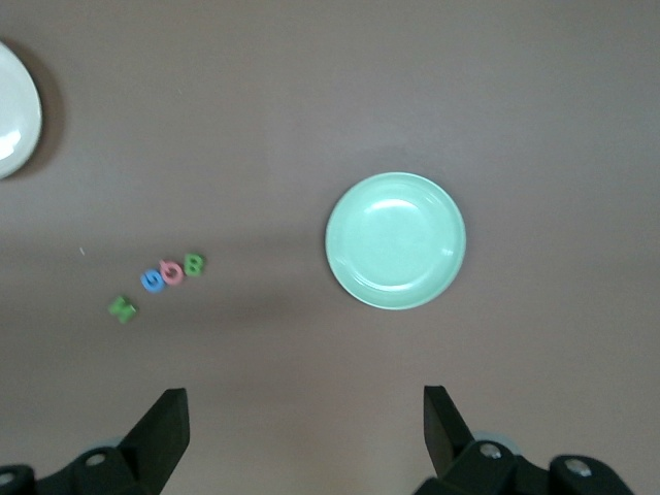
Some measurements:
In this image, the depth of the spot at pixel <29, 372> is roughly 63 centimeters.
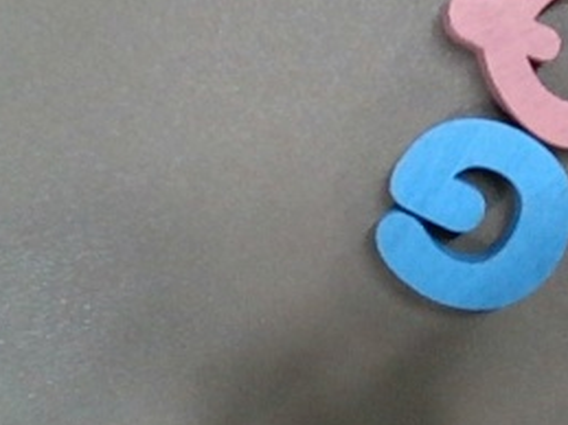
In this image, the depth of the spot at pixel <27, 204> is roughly 15 centimeters.
